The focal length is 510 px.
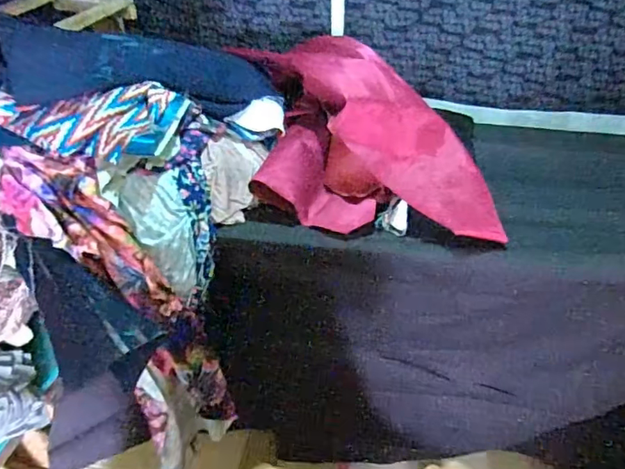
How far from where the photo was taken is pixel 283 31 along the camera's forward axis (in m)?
1.171

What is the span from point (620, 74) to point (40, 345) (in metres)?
1.340

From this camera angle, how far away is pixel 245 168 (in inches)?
32.70

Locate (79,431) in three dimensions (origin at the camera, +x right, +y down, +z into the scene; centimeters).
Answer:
(-42.5, 36.0, 97.3)

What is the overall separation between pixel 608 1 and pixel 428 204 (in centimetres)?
72.5

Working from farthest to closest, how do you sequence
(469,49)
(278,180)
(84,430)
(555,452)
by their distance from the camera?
(555,452) > (469,49) > (84,430) > (278,180)

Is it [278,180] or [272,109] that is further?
[272,109]

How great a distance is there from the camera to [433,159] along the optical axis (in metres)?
0.807

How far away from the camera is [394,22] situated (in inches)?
45.51

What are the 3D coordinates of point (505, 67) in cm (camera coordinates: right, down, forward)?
(46.0, -39.7, 117.0)

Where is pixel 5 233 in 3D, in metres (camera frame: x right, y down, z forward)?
(-0.392, -0.003, 0.673)

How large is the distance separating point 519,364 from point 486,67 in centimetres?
68.2

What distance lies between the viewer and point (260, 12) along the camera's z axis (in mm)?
1143

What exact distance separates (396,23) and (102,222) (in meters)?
0.822

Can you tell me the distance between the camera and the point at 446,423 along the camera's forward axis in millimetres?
1078

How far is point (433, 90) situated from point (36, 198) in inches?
36.88

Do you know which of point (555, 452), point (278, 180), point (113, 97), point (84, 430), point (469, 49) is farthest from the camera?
point (555, 452)

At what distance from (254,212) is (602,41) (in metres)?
0.903

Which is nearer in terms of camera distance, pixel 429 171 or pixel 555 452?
pixel 429 171

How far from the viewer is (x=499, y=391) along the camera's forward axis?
102.4 centimetres

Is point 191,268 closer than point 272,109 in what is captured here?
Yes

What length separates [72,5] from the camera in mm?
1158

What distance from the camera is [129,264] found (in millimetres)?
702
